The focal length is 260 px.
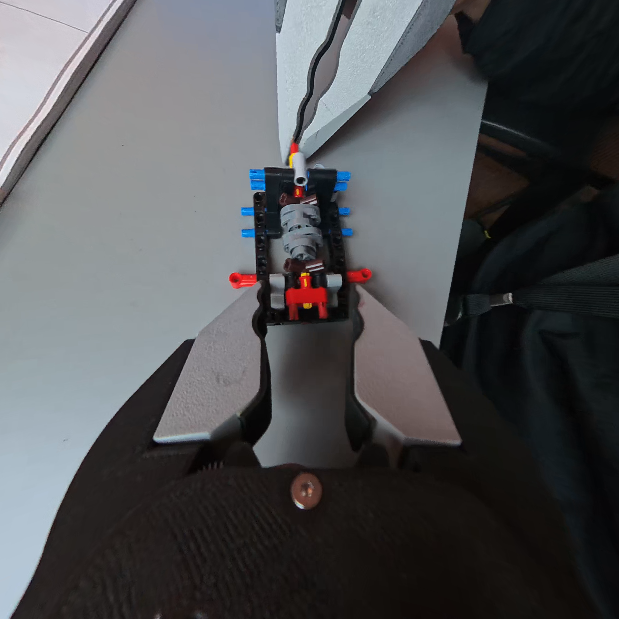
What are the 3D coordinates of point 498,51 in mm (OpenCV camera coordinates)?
(156, -214, 215)

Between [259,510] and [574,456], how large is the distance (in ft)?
0.63

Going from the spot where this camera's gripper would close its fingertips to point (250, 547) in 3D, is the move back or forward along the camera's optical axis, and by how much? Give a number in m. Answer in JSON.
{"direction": "back", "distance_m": 0.109}

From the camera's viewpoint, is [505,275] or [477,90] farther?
[477,90]

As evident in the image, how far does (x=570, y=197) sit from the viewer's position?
33.6 centimetres

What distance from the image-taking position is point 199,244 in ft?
0.54

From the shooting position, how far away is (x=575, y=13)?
188 millimetres

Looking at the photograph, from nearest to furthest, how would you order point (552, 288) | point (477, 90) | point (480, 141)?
1. point (552, 288)
2. point (477, 90)
3. point (480, 141)

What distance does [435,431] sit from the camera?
0.06 meters

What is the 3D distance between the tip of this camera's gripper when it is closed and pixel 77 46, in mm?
226

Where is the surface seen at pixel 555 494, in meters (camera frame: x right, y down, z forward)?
(0.141, 0.106, 0.149)

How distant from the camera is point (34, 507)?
0.392 feet

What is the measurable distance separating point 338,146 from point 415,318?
14.3 cm

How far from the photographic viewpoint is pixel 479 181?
1.17m

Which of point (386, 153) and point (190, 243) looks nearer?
point (190, 243)

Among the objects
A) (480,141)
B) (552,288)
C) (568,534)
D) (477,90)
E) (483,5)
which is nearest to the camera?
(568,534)

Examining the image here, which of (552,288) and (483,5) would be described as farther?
(483,5)

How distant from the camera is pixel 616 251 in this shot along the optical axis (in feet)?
0.53

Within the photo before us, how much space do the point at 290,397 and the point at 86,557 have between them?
11.0 cm

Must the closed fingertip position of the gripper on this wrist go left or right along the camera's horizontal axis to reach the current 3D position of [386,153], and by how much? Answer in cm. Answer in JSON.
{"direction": "right", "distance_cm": 6.2}

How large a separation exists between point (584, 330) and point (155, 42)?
1.154 feet

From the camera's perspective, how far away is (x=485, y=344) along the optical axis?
0.631 feet

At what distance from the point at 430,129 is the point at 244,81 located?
15.6 centimetres

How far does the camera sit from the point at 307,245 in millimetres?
142

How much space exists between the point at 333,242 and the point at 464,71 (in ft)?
0.79

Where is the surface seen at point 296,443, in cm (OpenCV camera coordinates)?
(-0.7, 7.5, 14.5)

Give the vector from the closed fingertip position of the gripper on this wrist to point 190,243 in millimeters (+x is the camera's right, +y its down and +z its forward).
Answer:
(-74, -26, 10)
